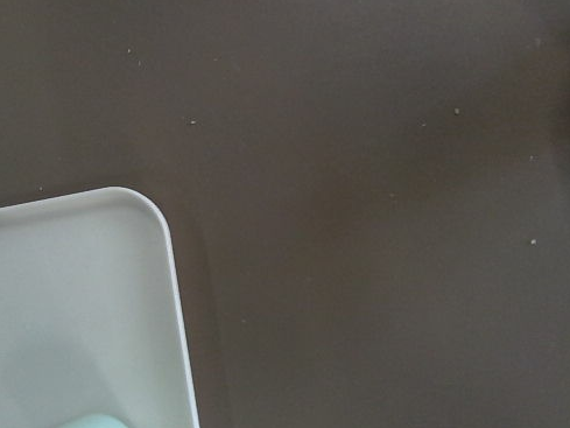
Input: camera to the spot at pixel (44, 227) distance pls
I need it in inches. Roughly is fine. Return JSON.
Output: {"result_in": 13}
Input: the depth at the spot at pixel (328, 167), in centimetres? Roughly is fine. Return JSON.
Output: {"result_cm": 31}
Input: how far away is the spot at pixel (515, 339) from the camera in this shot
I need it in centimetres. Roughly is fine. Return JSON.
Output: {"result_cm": 30}
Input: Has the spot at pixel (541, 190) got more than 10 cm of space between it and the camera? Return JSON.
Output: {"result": true}
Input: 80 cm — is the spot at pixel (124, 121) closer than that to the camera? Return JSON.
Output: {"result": true}
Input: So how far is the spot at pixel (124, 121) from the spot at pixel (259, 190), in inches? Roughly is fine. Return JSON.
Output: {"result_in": 4}
